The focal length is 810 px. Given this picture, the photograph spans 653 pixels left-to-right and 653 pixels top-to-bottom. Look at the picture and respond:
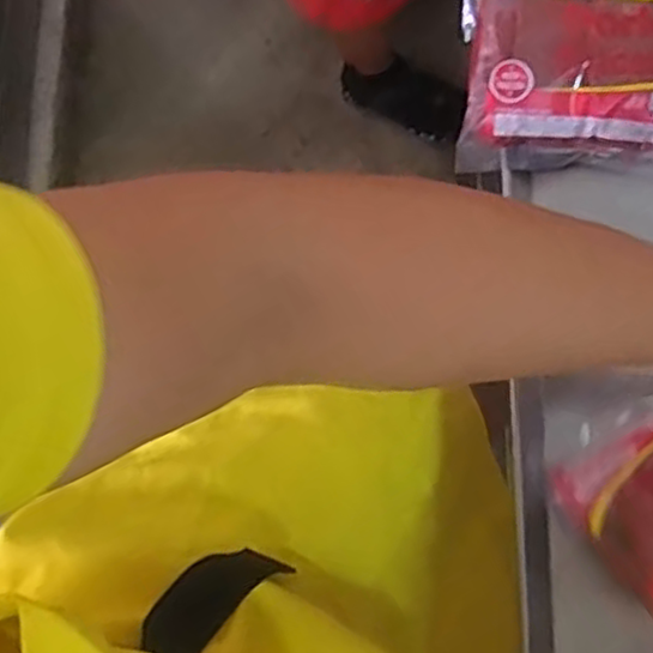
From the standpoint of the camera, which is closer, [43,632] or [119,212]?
[43,632]

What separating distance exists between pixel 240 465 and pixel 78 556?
93 mm

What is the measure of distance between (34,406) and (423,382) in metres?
0.148

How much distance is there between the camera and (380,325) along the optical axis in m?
0.280

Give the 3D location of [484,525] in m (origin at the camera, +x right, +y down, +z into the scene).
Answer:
(0.102, 0.129, 0.512)

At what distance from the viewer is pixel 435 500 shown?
1.656ft

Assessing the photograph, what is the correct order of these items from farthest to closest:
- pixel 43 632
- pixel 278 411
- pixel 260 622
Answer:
pixel 278 411
pixel 260 622
pixel 43 632

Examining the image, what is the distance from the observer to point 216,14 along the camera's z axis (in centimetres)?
152.9

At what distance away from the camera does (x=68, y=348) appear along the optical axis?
0.209 meters

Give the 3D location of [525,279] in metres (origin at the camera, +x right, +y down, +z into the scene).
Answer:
(0.071, -0.016, 0.281)

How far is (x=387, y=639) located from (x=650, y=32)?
35.8cm

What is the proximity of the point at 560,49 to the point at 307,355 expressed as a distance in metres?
0.237

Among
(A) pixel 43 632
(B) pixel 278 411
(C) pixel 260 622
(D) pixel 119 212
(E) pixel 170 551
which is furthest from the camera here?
(B) pixel 278 411

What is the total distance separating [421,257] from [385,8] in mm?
744

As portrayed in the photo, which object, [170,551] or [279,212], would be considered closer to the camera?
[279,212]

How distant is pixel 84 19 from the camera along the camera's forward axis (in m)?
1.440

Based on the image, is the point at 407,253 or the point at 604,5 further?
the point at 604,5

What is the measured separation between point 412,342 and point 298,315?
0.147ft

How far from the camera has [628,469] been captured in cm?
35.9

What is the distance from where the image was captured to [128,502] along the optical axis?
0.459 meters

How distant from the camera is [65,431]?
0.216 metres

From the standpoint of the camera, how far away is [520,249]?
27.7 cm

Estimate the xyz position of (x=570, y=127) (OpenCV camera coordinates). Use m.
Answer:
(0.128, -0.104, 0.413)
